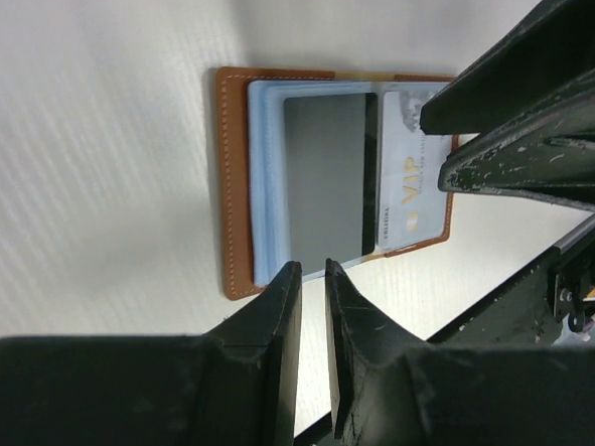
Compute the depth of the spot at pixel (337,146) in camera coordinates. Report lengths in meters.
0.189
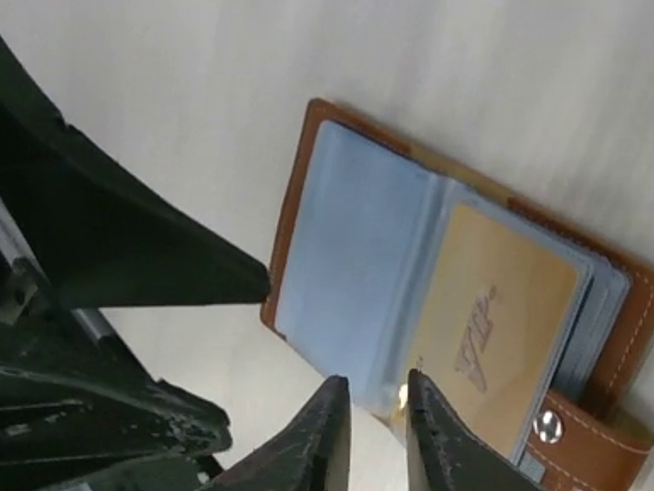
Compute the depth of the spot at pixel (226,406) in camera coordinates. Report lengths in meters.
0.349
